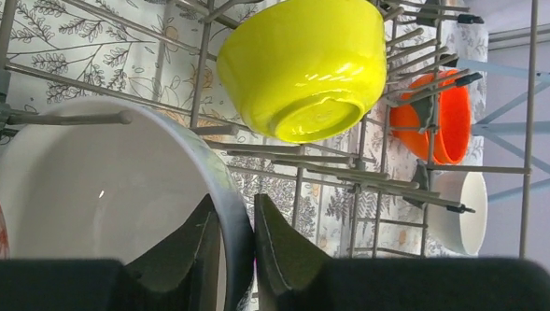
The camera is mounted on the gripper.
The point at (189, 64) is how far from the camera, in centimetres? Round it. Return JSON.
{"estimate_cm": 28}

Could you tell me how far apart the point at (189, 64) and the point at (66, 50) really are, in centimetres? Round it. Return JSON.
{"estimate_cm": 9}

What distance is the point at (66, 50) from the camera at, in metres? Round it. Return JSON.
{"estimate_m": 0.22}

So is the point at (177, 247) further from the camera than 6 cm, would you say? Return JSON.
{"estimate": true}

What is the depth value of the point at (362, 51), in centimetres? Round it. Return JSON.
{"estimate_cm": 23}

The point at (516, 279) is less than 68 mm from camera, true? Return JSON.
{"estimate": true}

